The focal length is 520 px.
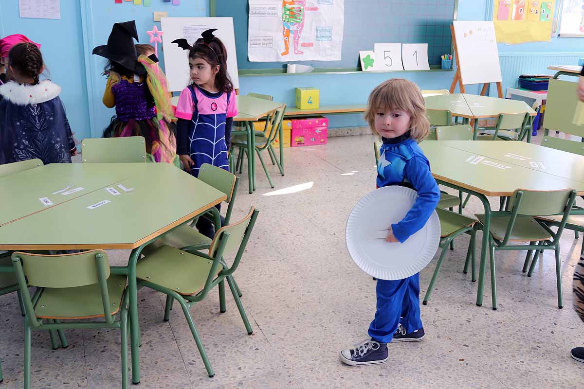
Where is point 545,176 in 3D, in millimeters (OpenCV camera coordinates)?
(1379, -97, 2836)

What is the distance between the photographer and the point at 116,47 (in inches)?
132

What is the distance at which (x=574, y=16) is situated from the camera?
7.62 metres

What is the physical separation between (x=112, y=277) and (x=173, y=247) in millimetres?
349

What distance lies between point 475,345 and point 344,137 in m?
4.56

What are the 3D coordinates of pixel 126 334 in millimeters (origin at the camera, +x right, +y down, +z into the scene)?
(-670, 567, 2111)

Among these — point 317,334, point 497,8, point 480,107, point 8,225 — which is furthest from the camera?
point 497,8

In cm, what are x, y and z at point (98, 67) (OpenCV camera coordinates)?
(-205, -135, 552)

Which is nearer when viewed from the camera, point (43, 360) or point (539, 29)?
point (43, 360)

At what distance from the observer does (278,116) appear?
4.66 m

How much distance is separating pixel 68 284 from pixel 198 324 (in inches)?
35.4

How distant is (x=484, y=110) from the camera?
15.5 ft

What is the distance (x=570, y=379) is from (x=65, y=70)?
524 centimetres

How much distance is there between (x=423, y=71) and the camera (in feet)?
22.7

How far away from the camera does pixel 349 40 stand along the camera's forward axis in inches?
257

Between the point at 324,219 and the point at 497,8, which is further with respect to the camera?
the point at 497,8

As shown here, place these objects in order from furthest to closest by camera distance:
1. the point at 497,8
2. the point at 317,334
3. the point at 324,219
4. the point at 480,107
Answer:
the point at 497,8 → the point at 480,107 → the point at 324,219 → the point at 317,334

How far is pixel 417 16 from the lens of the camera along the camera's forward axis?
6.75m

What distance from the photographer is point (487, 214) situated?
2.68 m

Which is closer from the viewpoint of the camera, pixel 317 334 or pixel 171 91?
pixel 317 334

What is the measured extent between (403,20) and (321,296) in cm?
491

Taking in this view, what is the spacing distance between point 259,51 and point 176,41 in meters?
2.82

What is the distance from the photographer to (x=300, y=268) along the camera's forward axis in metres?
3.20
